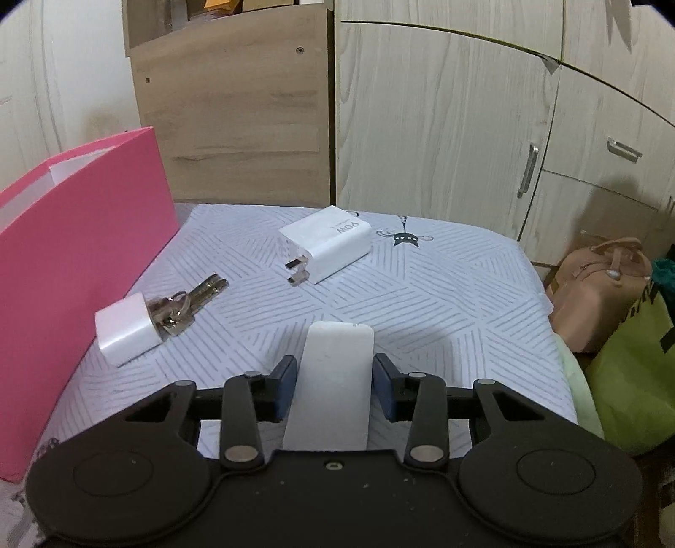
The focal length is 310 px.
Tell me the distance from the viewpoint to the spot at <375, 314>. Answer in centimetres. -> 20.1 centimetres
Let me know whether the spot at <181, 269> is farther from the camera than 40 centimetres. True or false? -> False
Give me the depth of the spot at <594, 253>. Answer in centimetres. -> 49.2 centimetres
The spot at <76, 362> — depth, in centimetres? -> 16.4 centimetres
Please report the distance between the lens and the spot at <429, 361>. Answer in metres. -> 0.172 metres
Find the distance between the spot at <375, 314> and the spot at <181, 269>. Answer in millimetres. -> 163 millimetres
